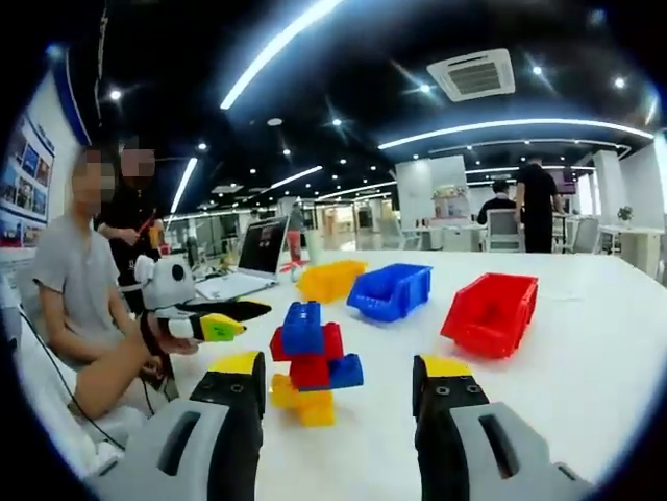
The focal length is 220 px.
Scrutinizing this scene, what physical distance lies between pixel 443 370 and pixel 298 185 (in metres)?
5.544

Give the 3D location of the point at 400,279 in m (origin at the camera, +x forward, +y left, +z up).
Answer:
(0.522, -0.155, -0.066)

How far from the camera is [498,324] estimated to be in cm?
29.4

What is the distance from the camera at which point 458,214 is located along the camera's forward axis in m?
3.502

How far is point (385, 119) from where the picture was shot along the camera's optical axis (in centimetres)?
307.5

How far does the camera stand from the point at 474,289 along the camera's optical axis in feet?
0.994

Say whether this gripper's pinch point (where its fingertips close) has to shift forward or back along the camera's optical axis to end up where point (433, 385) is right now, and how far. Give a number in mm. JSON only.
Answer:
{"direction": "back", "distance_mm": 59}

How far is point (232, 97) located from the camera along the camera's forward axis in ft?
6.116

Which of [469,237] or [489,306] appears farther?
[469,237]

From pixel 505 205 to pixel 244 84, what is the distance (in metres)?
3.260

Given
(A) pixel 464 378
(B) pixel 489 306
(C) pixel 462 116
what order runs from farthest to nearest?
(C) pixel 462 116 → (B) pixel 489 306 → (A) pixel 464 378

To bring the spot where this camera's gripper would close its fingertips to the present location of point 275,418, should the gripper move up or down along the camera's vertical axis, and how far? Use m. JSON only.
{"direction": "down", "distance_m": 0.123}

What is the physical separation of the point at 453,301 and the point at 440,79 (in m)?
2.524

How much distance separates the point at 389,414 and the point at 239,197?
19.472 ft

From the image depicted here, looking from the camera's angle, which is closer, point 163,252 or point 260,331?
point 260,331

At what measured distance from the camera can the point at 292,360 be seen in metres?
0.166

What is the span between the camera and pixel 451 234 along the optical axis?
2.970m

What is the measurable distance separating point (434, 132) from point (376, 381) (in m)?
4.307

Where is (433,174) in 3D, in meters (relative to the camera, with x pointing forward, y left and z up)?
(3.833, -1.867, 1.516)

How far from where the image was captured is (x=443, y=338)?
0.989 ft

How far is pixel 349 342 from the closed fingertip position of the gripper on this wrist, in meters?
0.230

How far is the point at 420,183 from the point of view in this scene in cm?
483.7

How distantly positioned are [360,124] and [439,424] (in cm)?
391.0

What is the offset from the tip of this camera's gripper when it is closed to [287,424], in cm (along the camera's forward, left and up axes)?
(4.4, 6.4, -12.3)

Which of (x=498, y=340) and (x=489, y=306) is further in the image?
(x=489, y=306)

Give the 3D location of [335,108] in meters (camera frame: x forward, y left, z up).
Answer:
(2.717, 0.040, 2.109)

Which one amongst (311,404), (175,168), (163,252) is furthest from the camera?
(163,252)
